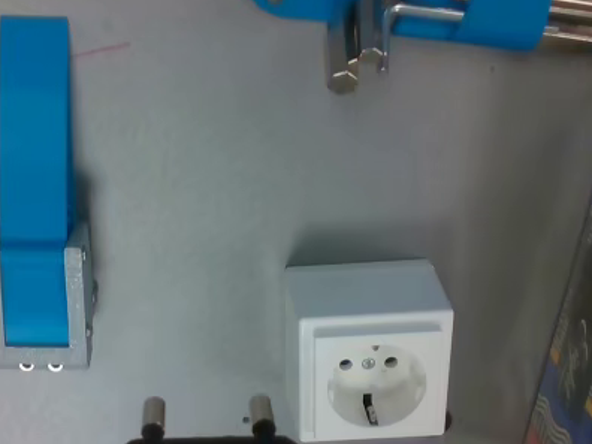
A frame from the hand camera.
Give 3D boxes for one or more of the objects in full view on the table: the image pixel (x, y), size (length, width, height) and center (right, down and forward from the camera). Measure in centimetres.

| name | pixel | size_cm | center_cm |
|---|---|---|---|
| white power socket | [368, 344] | [6.4, 6.2, 5.0] | [2.7, 5.4, 39.0] |

